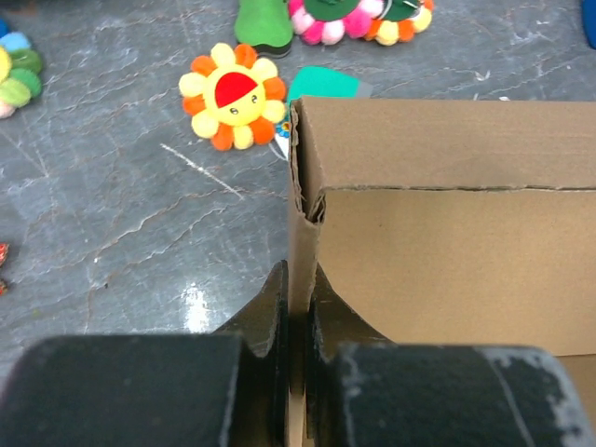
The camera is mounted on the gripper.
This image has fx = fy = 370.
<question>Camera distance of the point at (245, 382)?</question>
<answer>~4.1 centimeters.</answer>
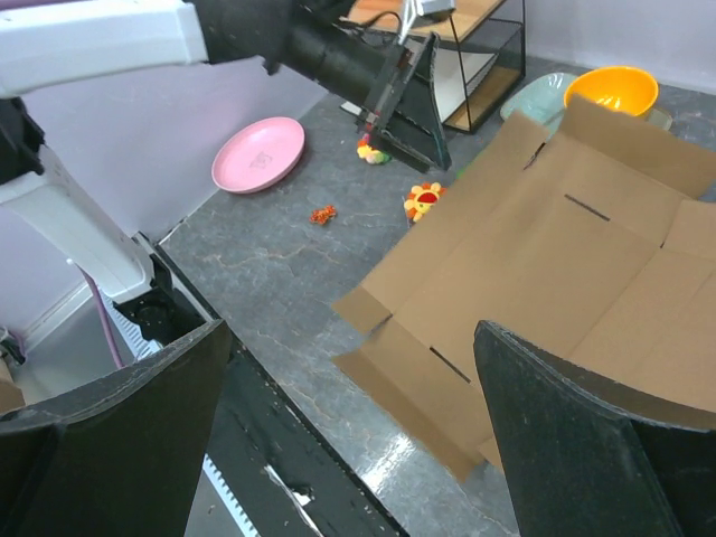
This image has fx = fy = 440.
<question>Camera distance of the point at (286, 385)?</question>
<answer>~57.6 centimeters.</answer>
